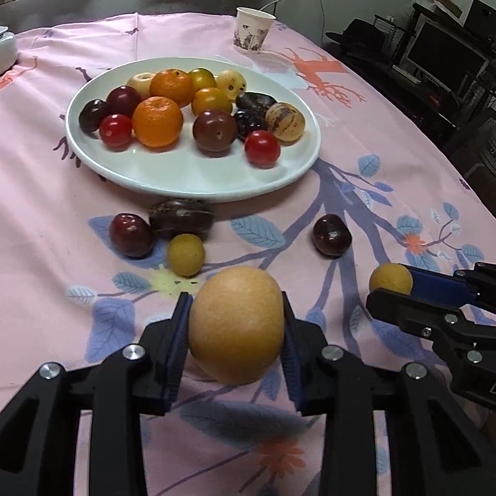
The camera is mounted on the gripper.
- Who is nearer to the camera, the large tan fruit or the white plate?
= large tan fruit
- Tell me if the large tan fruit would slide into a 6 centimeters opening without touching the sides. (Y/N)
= Y.
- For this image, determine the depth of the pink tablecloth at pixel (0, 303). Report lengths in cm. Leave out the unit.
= 14.4
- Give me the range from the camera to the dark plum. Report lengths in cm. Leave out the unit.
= 20.7
